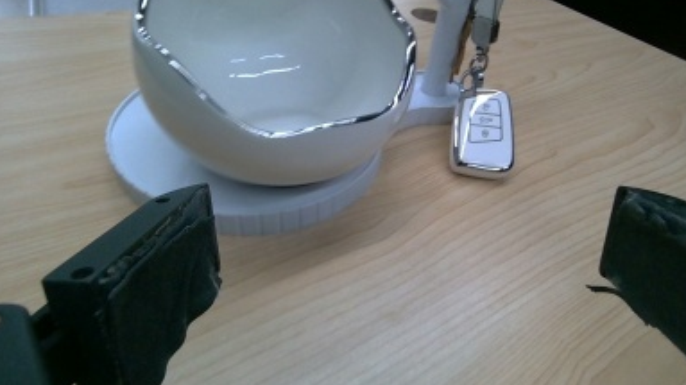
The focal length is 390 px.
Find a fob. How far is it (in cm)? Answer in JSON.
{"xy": [480, 133], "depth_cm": 25.7}
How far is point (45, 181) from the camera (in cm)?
21.0
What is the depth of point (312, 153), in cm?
16.8
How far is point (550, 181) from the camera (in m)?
0.27
